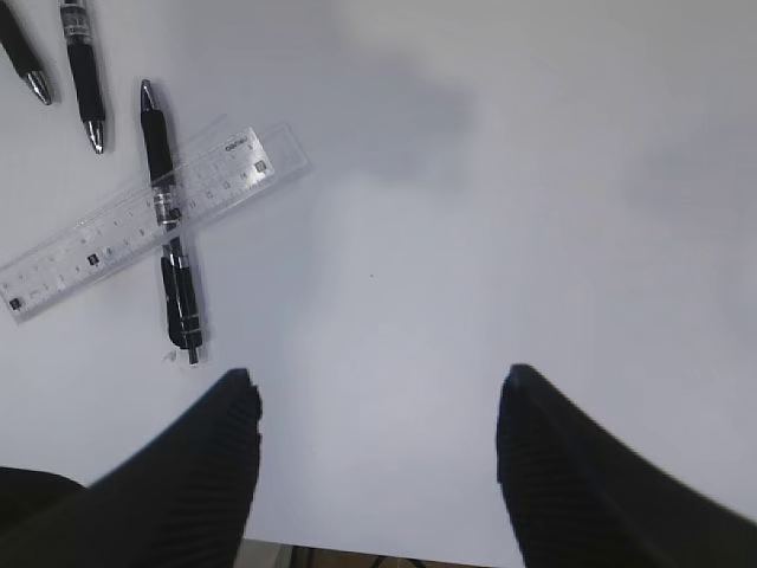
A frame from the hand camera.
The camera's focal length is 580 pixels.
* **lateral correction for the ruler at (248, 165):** left
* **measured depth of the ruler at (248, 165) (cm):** 29
